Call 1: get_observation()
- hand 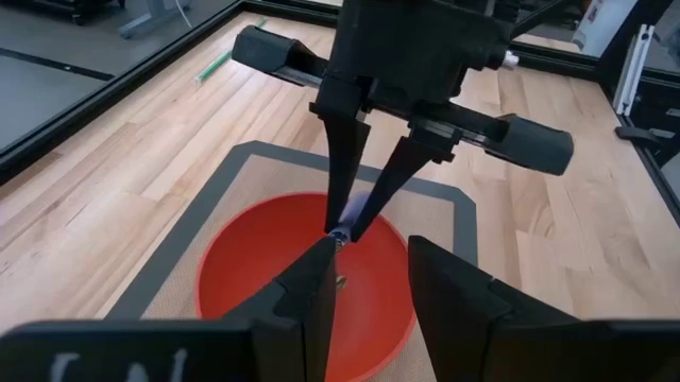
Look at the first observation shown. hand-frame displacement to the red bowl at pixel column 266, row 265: 7.6cm to the left, then 10.1cm down, then 15.8cm forward
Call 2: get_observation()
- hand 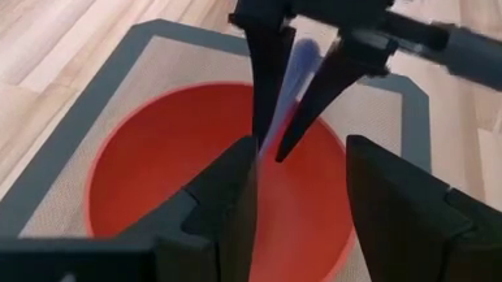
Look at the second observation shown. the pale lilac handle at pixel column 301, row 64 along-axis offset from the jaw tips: 15.2cm
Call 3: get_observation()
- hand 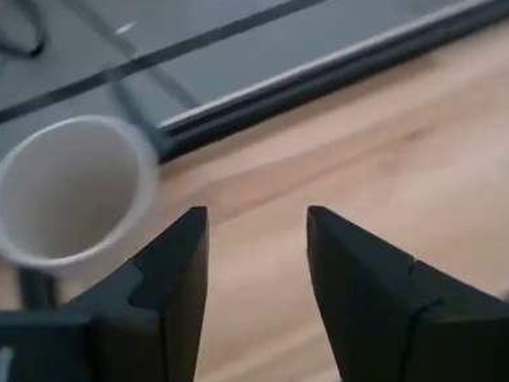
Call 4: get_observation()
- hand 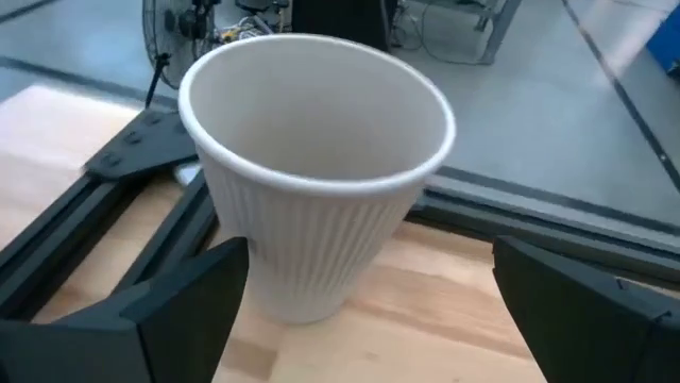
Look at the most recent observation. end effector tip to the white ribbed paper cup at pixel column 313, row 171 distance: 6.0cm
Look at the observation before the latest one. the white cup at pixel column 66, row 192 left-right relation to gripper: Left
